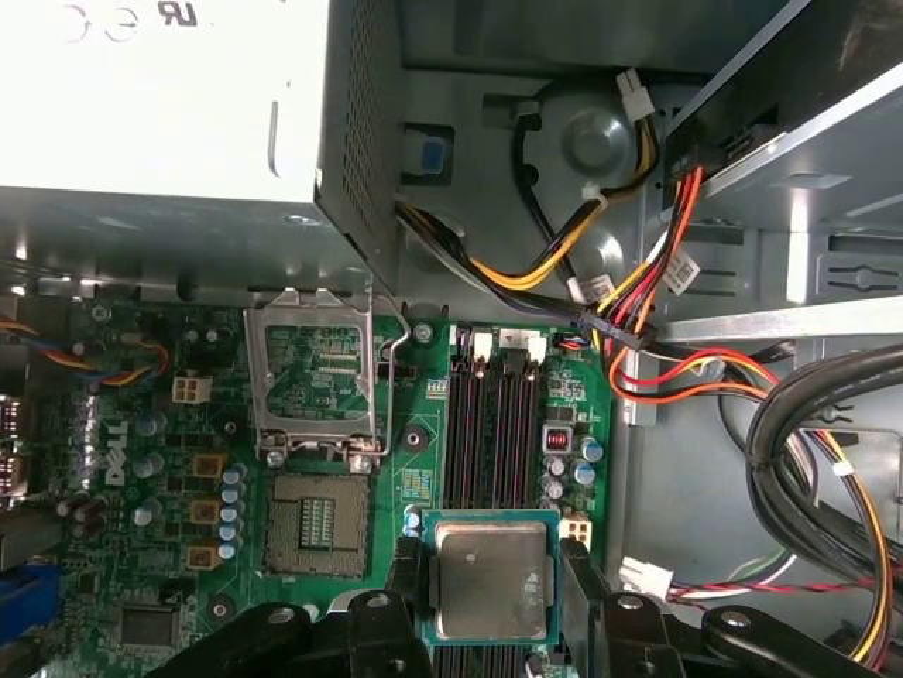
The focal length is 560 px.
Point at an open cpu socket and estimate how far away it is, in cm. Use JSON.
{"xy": [318, 524], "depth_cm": 22.6}
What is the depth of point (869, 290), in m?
0.237
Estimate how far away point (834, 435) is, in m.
0.243
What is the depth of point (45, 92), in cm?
8.7
